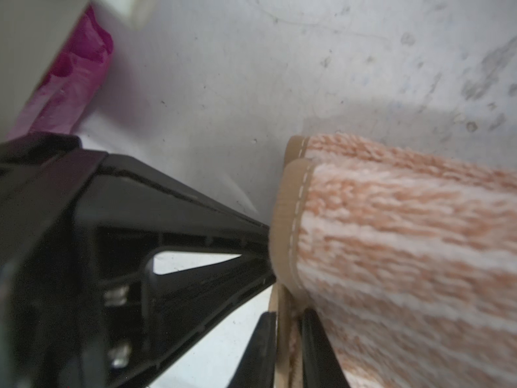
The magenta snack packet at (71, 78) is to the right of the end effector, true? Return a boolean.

False

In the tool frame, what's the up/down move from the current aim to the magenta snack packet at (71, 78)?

You need 8.8 centimeters up.

